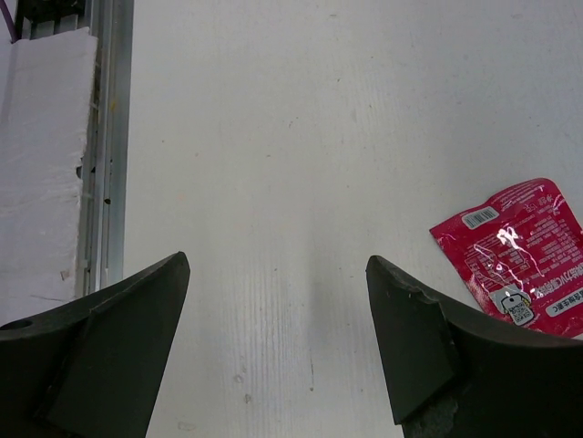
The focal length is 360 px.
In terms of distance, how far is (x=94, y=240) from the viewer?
0.32 meters

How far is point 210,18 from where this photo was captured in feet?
1.14

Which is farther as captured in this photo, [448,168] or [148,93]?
[148,93]

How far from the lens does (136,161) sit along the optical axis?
325 millimetres

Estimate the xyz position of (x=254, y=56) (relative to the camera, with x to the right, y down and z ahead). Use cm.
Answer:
(-3.4, -15.5, 32.7)

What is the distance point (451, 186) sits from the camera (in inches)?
10.53

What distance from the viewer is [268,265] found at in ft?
0.92

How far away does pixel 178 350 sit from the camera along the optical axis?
27.7cm

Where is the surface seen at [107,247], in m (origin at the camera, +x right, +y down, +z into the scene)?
(-0.162, 0.020, 0.311)

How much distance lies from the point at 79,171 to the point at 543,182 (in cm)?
38.6

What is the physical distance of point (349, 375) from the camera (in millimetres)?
251

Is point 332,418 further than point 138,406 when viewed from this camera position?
Yes

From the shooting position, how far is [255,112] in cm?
31.3

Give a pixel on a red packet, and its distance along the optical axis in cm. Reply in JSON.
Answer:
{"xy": [516, 253], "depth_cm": 24.3}

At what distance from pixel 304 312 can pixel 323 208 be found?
81mm

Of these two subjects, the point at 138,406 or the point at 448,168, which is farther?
the point at 448,168

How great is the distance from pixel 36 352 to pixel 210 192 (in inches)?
9.79

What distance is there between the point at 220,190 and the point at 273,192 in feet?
0.15
